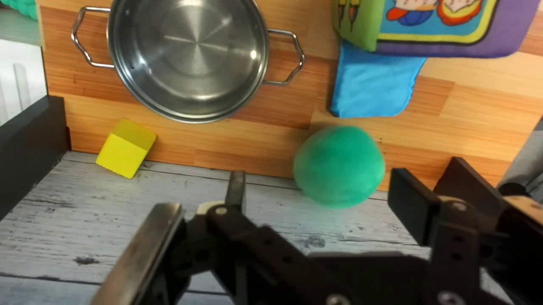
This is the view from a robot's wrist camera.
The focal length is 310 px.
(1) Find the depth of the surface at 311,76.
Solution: About 0.243 meters
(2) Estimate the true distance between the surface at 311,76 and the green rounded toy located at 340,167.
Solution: About 0.076 meters
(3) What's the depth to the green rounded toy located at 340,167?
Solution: About 0.219 meters
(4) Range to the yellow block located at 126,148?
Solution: About 0.232 meters
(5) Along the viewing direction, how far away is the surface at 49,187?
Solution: About 0.216 meters
